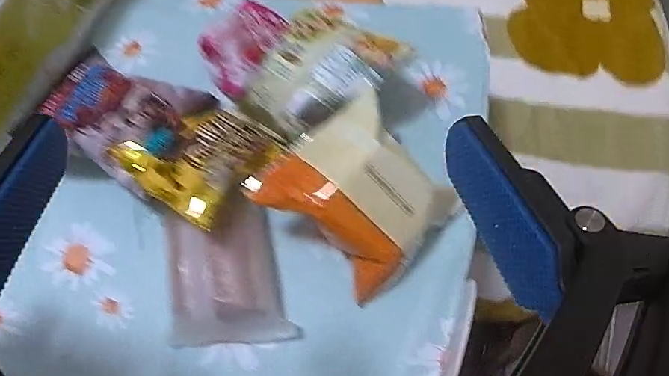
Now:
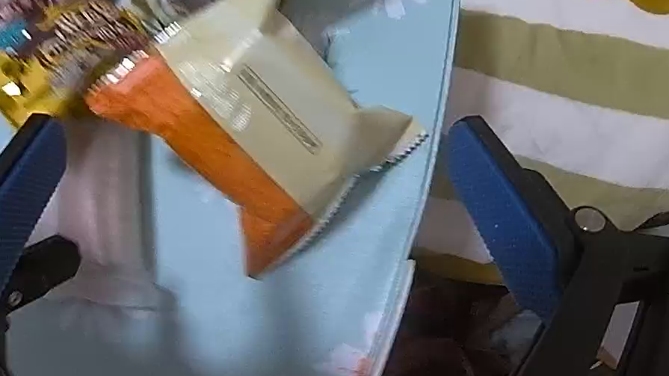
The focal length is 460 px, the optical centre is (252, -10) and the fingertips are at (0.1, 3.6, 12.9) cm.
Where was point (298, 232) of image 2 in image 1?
[391, 272]
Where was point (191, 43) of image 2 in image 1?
[326, 150]
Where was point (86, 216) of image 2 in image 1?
[233, 276]
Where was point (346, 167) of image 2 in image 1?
[427, 223]
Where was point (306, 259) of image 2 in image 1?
[397, 289]
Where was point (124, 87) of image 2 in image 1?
[275, 182]
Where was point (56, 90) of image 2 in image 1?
[212, 186]
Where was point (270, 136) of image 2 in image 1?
[384, 208]
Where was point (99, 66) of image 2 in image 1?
[246, 167]
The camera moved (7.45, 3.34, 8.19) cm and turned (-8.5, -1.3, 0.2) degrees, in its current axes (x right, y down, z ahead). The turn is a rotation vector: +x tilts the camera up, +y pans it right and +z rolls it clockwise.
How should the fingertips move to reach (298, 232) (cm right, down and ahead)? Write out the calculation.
Same point in image 1: (391, 272)
Lens distortion: too large to triangulate
Depth ≈ 17.2 cm
Right of the camera ≈ 1.9 cm
Down from the camera ≈ 10.1 cm
From the fingertips = (right, down, depth) − fingertips = (1.9, 10.1, 17.2) − (0.1, 3.6, 12.9) = (1.8, 6.5, 4.3) cm
Would the fingertips close on that exact spot? no
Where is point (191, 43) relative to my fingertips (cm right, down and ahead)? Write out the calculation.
Same point in image 1: (326, 150)
Lens distortion: small
Corrected for the turn = (326, 150) rotated by (8.5, 1.3, -0.2) degrees = (334, 77)
Parallax in x = 334 − 191 = 143 px
Pixels from centre = 334 − 252 = 82 px
Depth = (focal length × move right − pixels from centre × move ahead) / parallax = (460 × 7.45 − 82 × 8.19) / 143 = (3427 − 671.58) / 143 = 2755.42 / 143 = 19.3 cm
Right of the camera = (x − centre x) × depth / focal length = (191 − 252) × 19.3 / 460 = -2.6 cm
Down from the camera = (y − centre y) × depth / focal length = (43 − (-10)) × 19.3 / 460 = 2.2 cm
From the fingertips = (right, down, depth) − fingertips = (-2.6, 2.2, 19.3) − (0.1, 3.6, 12.9) = (-2.7, -1.4, 6.4) cm
Would the fingertips close on that exact spot? no
